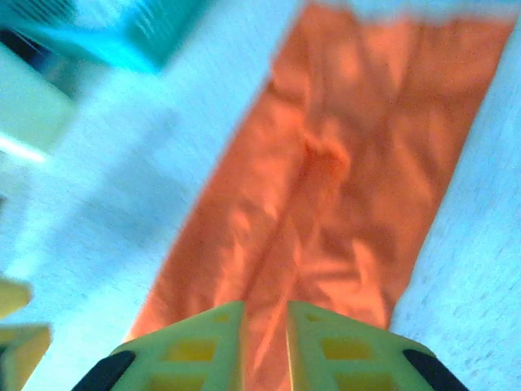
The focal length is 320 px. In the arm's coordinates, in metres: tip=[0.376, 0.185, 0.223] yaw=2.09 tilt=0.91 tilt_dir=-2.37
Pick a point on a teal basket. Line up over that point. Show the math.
Teal basket: at (131, 34)
Going straight down, the gripper lands at: (339, 330)
Offset right in the picture ≈ -0.213 m
Offset up in the picture ≈ 0.342 m
Picture right, in the arm's axes = (cos(yaw), sin(yaw)) = (cos(2.09), sin(2.09)) = (-0.496, 0.868)
Picture up, in the arm's axes = (-sin(yaw), cos(yaw)) = (-0.868, -0.496)
Move = offset right × picture right + offset up × picture up = -0.213 × (-0.496, 0.868) + 0.342 × (-0.868, -0.496) = (-0.191, -0.355) m
New position = tip + move = (0.376, 0.185) + (-0.191, -0.355) = (0.185, -0.170) m
Length of the move = √((-0.191)² + (-0.355)²) = 0.403 m
Already lined up (within 0.02 m)? 0.403 ≥ 0.02, so no
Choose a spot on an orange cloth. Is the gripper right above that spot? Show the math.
Orange cloth: at (315, 209)
Going straight down, the gripper lands at: (339, 330)
Offset right in the picture ≈ -0.011 m
Offset up in the picture ≈ 0.109 m
Picture right, in the arm's axes = (cos(yaw), sin(yaw)) = (cos(2.09), sin(2.09)) = (-0.496, 0.868)
Picture up, in the arm's axes = (-sin(yaw), cos(yaw)) = (-0.868, -0.496)
Move = offset right × picture right + offset up × picture up = -0.011 × (-0.496, 0.868) + 0.109 × (-0.868, -0.496) = (-0.089, -0.064) m
New position = tip + move = (0.376, 0.185) + (-0.089, -0.064) = (0.287, 0.121) m
Length of the move = √((-0.089)² + (-0.064)²) = 0.110 m
Lined up (within 0.02 m)? 0.110 ≥ 0.02, so no
